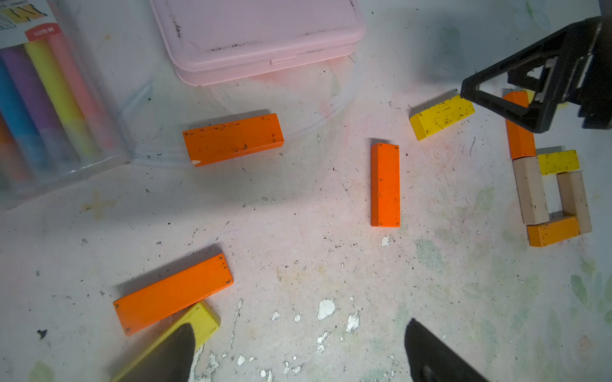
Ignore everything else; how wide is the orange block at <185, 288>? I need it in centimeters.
2.7 centimetres
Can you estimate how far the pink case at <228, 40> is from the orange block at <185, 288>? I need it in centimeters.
20.3 centimetres
